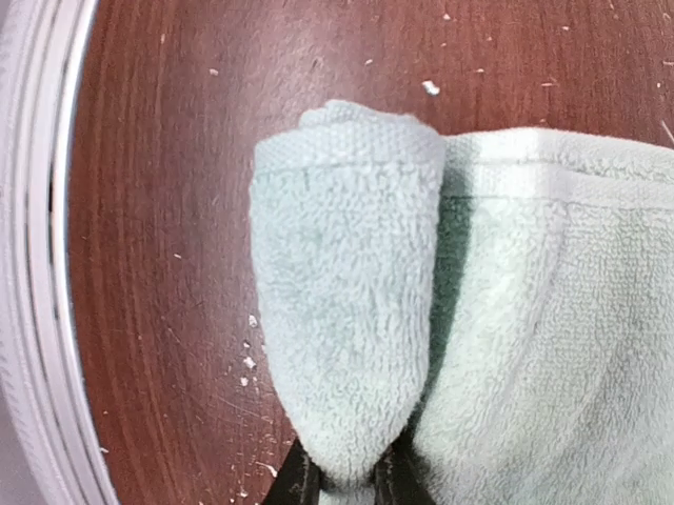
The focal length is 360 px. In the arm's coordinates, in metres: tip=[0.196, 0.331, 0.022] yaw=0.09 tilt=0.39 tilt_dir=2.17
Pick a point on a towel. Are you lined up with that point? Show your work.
Towel: at (348, 304)
Going straight down, the gripper lands at: (348, 441)
Error right in the picture ≈ 0.005 m
Error up in the picture ≈ 0.046 m
Picture right, in the arm's axes = (cos(yaw), sin(yaw)) = (cos(0.09), sin(0.09)) = (0.996, 0.090)
Picture up, in the arm's axes = (-sin(yaw), cos(yaw)) = (-0.090, 0.996)
Move = error right × picture right + error up × picture up = 0.005 × (0.996, 0.090) + 0.046 × (-0.090, 0.996) = (0.001, 0.046) m
New position = tip + move = (0.196, 0.331) + (0.001, 0.046) = (0.197, 0.377) m
Distance to move = √(0.001² + 0.046²) = 0.046 m
Lined up (within 0.02 m)? 0.046 ≥ 0.02, so no
